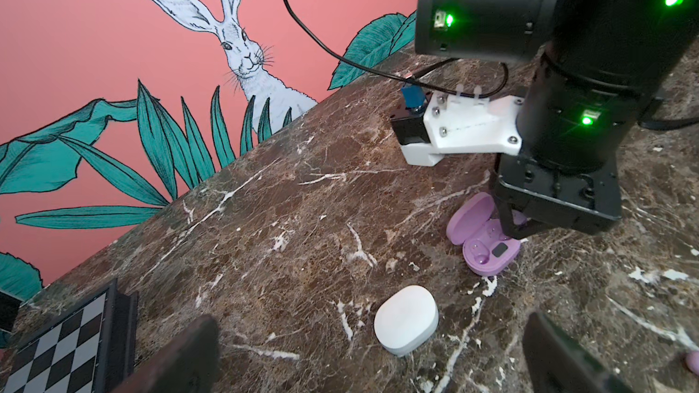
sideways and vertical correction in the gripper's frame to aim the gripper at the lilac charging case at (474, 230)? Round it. The gripper should go 11 cm to the right and 12 cm down.
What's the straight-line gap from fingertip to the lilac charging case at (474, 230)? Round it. Around 25 cm, I'd say.
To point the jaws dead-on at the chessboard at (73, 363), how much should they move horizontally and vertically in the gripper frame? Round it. Aligning the claw with the chessboard at (73, 363) in the tool frame takes 32 cm to the left and 26 cm down.
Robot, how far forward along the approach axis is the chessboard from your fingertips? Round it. About 15 cm, forward only.
